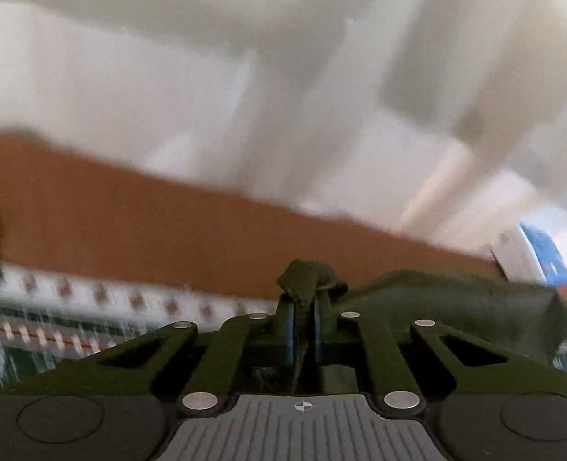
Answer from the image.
Checking the surface at (12, 273) against the surface at (216, 414), the farther from the camera turns out to be the surface at (12, 273).
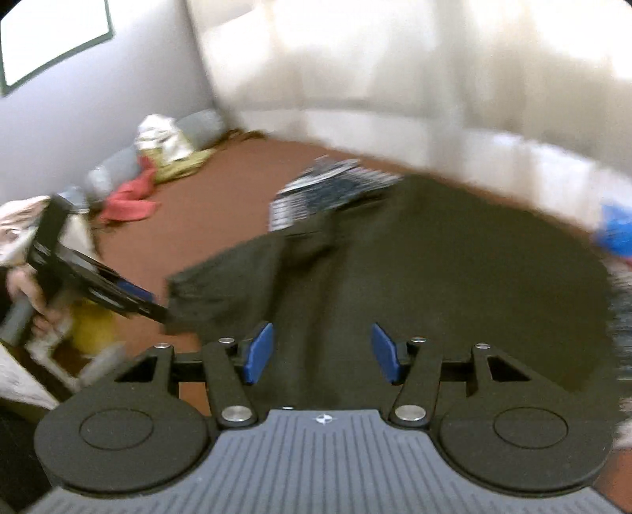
Checking the surface at (251, 261) against the surface at (242, 149), the farther from the camera turns out to be the surface at (242, 149).
